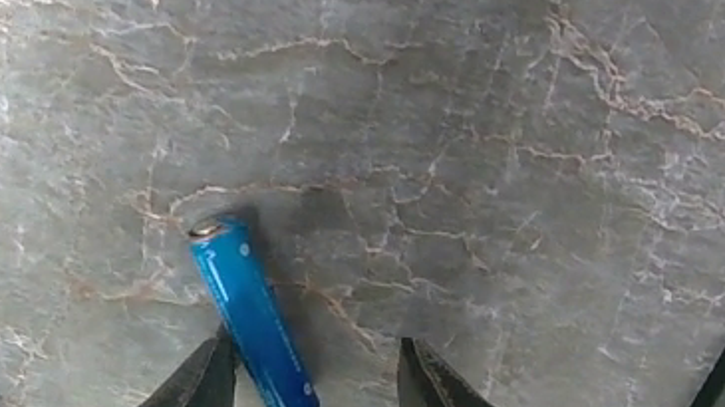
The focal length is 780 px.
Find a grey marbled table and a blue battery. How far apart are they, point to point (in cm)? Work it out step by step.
Grey marbled table: at (489, 20), depth ≈ 13.5 cm
Blue battery: at (253, 320), depth ≈ 14.3 cm
Difference across the image ≈ 6.7 cm
Depth difference = 14.3 - 13.5 = 0.8 cm
Total distance = sqrt(difference across the image^2 + depth difference^2) = sqrt(6.7^2 + 0.8^2) = 6.7 cm
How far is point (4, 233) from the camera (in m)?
0.141
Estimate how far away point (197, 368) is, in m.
0.126
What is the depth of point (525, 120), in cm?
14.2
